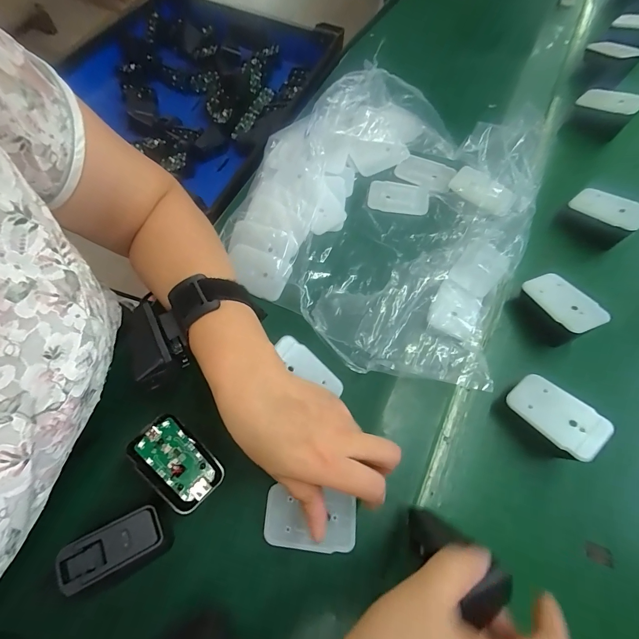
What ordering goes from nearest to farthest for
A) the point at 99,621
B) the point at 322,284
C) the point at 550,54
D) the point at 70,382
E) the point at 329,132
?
the point at 70,382, the point at 99,621, the point at 322,284, the point at 329,132, the point at 550,54

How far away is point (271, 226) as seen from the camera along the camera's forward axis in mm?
343

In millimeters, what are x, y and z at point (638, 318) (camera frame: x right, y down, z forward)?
(347, -1, 365)

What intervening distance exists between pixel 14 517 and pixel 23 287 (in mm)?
118

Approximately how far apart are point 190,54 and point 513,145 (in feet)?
2.419

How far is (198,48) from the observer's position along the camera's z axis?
0.718 metres

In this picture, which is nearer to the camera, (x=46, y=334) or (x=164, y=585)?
(x=46, y=334)

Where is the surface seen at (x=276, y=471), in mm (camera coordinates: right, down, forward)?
(-27, 97, 214)

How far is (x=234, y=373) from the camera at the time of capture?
22.0 cm

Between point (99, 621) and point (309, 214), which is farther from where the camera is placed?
point (309, 214)

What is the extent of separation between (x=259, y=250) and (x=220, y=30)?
68.0cm

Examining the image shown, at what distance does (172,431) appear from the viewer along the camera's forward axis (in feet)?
0.859

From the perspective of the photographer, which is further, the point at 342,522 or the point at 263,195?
the point at 263,195

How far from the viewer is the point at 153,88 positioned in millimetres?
692

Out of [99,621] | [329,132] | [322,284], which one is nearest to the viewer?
[99,621]

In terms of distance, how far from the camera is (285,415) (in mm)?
213

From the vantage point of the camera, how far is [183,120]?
66.2 centimetres

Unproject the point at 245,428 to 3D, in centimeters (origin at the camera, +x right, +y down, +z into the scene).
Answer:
(-4.8, 7.1, 21.6)

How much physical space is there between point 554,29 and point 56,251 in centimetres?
69.5

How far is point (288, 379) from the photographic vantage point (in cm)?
23.4

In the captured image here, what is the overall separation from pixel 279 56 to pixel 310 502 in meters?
0.846

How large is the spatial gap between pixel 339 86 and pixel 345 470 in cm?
33.2

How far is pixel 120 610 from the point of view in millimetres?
237
